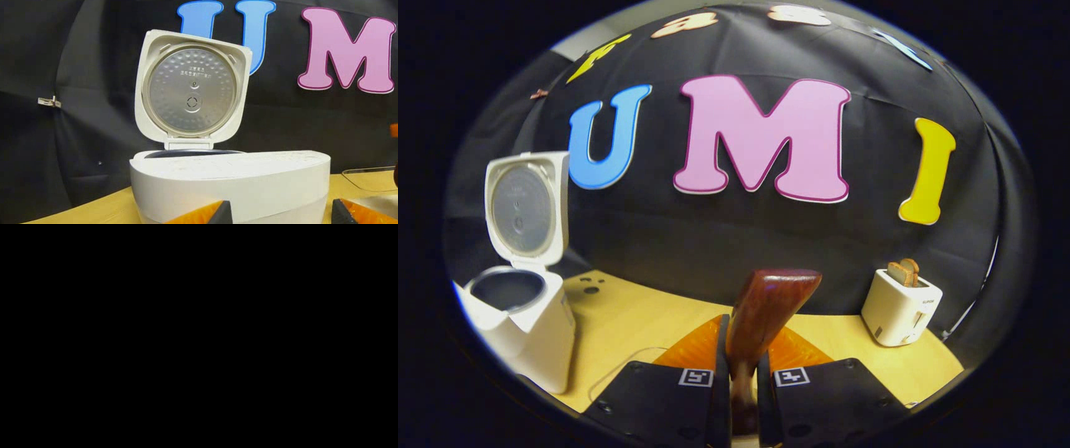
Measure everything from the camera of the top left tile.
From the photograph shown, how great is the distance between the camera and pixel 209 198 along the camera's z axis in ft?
0.497

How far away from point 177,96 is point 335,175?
0.608 meters

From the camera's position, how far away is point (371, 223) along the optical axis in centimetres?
7.4

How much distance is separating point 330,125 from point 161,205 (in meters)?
0.626

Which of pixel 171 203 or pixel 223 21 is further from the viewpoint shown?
pixel 223 21

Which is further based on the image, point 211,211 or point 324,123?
point 324,123

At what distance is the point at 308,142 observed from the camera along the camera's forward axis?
625 mm

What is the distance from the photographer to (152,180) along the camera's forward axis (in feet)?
0.510

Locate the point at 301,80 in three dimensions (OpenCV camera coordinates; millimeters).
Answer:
(300, -109, 573)

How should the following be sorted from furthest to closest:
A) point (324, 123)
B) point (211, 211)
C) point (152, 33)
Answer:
point (324, 123) > point (152, 33) > point (211, 211)

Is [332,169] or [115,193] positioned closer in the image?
[115,193]

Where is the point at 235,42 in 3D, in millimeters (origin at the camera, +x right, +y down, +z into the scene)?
(100, -243, 617)

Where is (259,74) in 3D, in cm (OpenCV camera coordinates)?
(17.6, -12.9, 61.4)

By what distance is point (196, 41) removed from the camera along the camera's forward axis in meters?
0.413

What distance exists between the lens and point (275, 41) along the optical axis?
0.582 metres

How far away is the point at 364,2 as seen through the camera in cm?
46.0

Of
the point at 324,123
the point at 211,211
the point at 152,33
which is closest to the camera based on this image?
the point at 211,211

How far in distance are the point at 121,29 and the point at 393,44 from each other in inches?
38.59

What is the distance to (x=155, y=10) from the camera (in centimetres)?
68.7

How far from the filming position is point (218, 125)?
1.525ft

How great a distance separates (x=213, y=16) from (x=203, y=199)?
628mm

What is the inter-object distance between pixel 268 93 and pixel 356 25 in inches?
15.47

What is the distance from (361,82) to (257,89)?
34.0 centimetres
